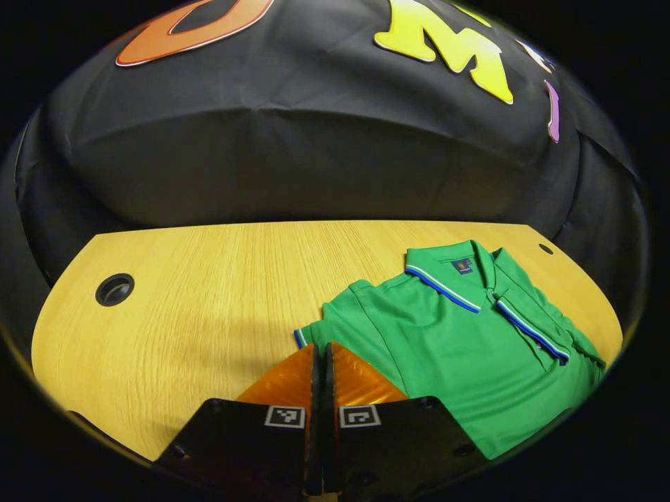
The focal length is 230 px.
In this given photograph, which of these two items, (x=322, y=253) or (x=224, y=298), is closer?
(x=224, y=298)

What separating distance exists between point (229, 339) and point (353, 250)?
0.579ft

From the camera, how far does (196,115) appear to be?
0.594 ft

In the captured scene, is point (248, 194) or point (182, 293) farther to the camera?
point (248, 194)

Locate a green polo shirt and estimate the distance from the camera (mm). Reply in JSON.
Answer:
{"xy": [459, 348], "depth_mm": 158}

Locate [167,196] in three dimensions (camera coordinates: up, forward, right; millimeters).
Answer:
(88, 235, -229)

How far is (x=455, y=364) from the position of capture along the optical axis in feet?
0.470

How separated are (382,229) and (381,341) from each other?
0.205 meters

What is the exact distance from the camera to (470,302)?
0.658 feet

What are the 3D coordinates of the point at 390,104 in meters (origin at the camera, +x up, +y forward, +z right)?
(0.227, 0.234, 0.078)

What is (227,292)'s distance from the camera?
0.176m

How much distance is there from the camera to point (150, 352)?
0.106 meters

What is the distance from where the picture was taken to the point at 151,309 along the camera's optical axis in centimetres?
13.8

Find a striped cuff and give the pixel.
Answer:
[532, 331]

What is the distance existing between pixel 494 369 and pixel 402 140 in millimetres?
335

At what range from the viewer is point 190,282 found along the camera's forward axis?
0.577ft

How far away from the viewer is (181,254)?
21.0cm

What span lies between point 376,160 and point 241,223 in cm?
21.9

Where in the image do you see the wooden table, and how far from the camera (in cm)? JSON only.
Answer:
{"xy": [195, 314], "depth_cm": 14.9}

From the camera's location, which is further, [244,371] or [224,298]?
[224,298]
